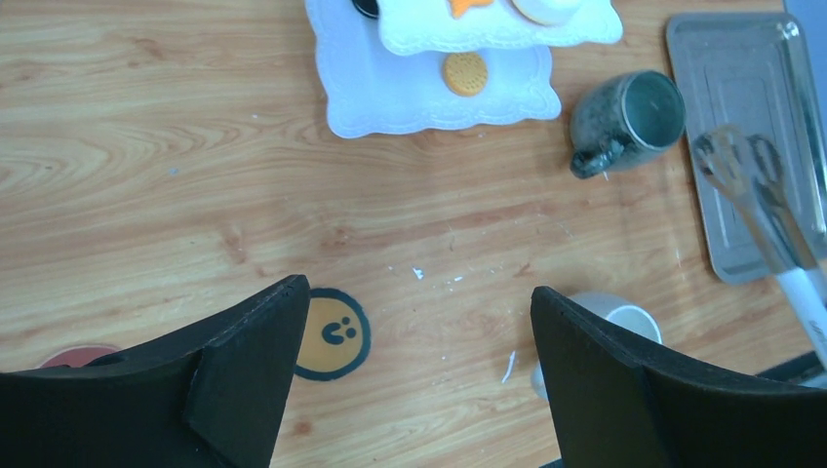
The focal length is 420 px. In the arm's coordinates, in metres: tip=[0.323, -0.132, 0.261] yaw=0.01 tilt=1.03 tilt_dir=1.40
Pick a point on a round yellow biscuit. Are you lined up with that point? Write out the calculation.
Round yellow biscuit: at (463, 67)
Where the gripper would land if it went straight down: (341, 291)
Offset right in the picture ≈ 0.109 m
Offset up in the picture ≈ 0.227 m
Picture right, in the arm's axes = (cos(yaw), sin(yaw)) = (cos(0.01), sin(0.01)) = (1.000, 0.010)
Picture up, in the arm's axes = (-sin(yaw), cos(yaw)) = (-0.010, 1.000)
Move = offset right × picture right + offset up × picture up = 0.109 × (1.000, 0.010) + 0.227 × (-0.010, 1.000) = (0.107, 0.228) m
Target = tip + move = (0.323, -0.132) + (0.107, 0.228) = (0.430, 0.096) m
Distance to move = √(0.107² + 0.228²) = 0.252 m
Lined up (within 0.02 m)? 0.252 ≥ 0.02, so no
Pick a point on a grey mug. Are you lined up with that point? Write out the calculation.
Grey mug: at (630, 114)
Where the gripper would land if it went straight down: (341, 291)
Offset right in the picture ≈ 0.259 m
Offset up in the picture ≈ 0.174 m
Picture right, in the arm's axes = (cos(yaw), sin(yaw)) = (cos(0.01), sin(0.01)) = (1.000, 0.010)
Picture up, in the arm's axes = (-sin(yaw), cos(yaw)) = (-0.010, 1.000)
Move = offset right × picture right + offset up × picture up = 0.259 × (1.000, 0.010) + 0.174 × (-0.010, 1.000) = (0.257, 0.177) m
Target = tip + move = (0.323, -0.132) + (0.257, 0.177) = (0.580, 0.045) m
Distance to move = √(0.257² + 0.177²) = 0.312 m
Lined up (within 0.02 m)? 0.312 ≥ 0.02, so no
